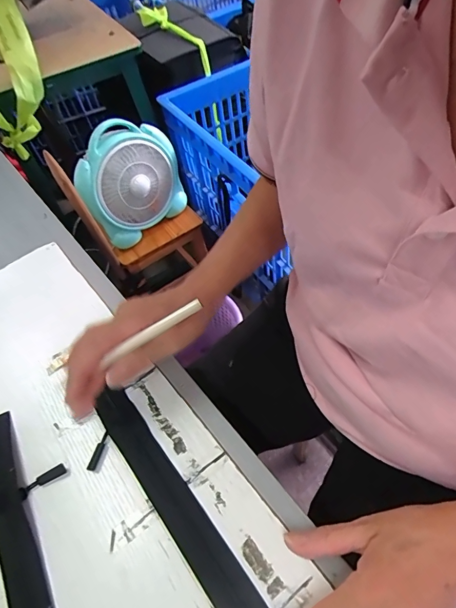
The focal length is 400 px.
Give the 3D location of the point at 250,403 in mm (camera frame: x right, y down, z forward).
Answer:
(30, 130, 514)

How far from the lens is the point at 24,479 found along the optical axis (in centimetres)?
35.3

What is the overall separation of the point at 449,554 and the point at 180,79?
110.5 centimetres

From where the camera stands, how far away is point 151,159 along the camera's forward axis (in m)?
0.939

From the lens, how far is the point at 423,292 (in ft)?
0.756

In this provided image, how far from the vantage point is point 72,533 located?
324 mm

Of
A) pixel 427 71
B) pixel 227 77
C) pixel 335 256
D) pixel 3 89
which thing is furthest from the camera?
pixel 227 77

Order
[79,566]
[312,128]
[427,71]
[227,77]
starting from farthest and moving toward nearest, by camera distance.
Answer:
[227,77], [79,566], [312,128], [427,71]

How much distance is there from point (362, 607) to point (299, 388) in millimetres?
288

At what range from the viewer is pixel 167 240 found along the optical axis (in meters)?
0.956

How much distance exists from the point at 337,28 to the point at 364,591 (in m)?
0.338

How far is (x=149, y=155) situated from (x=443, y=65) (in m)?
0.852

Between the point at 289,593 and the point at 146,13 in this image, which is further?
the point at 146,13

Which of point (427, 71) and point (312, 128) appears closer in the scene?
point (427, 71)

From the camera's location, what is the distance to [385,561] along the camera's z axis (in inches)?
10.23

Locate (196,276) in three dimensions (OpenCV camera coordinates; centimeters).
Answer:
(-3.0, -2.6, 39.2)

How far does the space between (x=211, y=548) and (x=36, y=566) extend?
158 mm

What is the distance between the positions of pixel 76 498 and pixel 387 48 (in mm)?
375

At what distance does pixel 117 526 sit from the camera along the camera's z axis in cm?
32.5

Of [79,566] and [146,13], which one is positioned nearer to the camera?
[79,566]

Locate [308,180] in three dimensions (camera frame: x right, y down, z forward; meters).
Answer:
(0.054, -0.082, 0.264)

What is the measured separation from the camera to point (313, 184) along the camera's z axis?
0.261 metres

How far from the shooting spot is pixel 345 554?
286 millimetres
